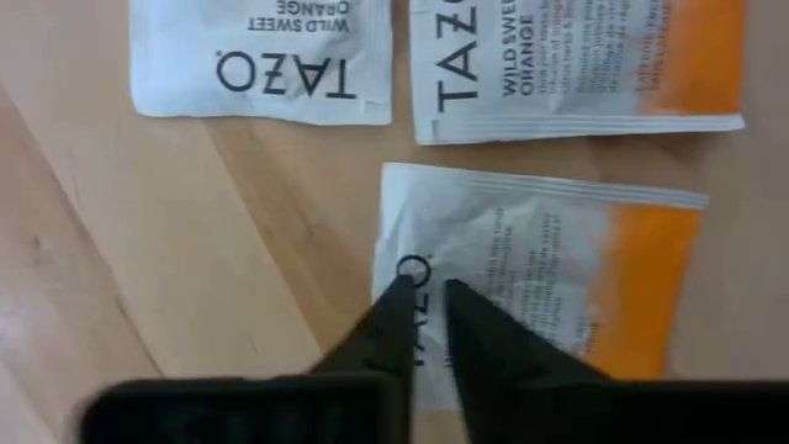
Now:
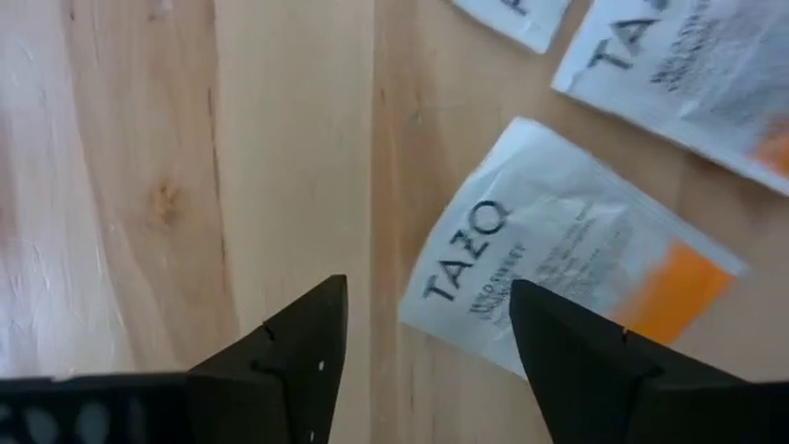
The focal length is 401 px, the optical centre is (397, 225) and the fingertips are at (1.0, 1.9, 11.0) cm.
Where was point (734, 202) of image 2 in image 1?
[660, 160]
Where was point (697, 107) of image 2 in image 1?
[563, 97]
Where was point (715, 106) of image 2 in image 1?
[580, 85]
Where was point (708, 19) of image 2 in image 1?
[523, 14]
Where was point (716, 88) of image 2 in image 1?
[571, 69]
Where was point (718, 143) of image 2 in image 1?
[606, 117]
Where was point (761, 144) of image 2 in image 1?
[647, 98]
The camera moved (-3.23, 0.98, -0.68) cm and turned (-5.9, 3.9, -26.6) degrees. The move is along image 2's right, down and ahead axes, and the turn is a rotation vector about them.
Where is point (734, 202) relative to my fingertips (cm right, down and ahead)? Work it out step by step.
Match in image 1: (660, 160)
Lens distortion: small
With the camera's turn undone = (660, 160) rotated by (5.9, -3.9, 26.6) degrees = (635, 237)
Shift in x = 635 - 734 = -99 px
Pixels from centre = 635 - 397 = 238 px
Depth = (focal length · move right - pixels from centre · move ahead) / shift = (401 · (-3.23) - 238 · (-0.68)) / (-99) = (-1295.23 - (-161.84)) / (-99) = -1133.39 / (-99) = 11.4 cm
Right of the camera = (x - centre x) · depth / focal length = (734 - 397) · 11.4 / 401 = 9.6 cm
Down from the camera = (y - centre y) · depth / focal length = (202 - 225) · 11.4 / 401 = -0.7 cm
From the fingertips = (right, down, depth) - fingertips = (9.6, -0.7, 11.4) - (1.0, 1.9, 11.0) = (8.6, -2.6, 0.4) cm
Between the fingers? no
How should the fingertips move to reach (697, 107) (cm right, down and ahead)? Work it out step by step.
Match in image 1: (563, 97)
Lens distortion: small
With the camera's turn undone = (563, 97) rotated by (5.9, -3.9, 26.6) degrees = (585, 139)
Shift in x = 585 - 697 = -112 px
Pixels from centre = 585 - 397 = 188 px
Depth = (focal length · move right - pixels from centre · move ahead) / shift = (401 · (-3.23) - 188 · (-0.68)) / (-112) = (-1295.23 - (-127.84)) / (-112) = -1167.39 / (-112) = 10.4 cm
Right of the camera = (x - centre x) · depth / focal length = (697 - 397) · 10.4 / 401 = 7.8 cm
Down from the camera = (y - centre y) · depth / focal length = (107 - 225) · 10.4 / 401 = -3.1 cm
From the fingertips = (right, down, depth) - fingertips = (7.8, -3.1, 10.4) - (1.0, 1.9, 11.0) = (6.8, -5.0, -0.6) cm
Between the fingers? no
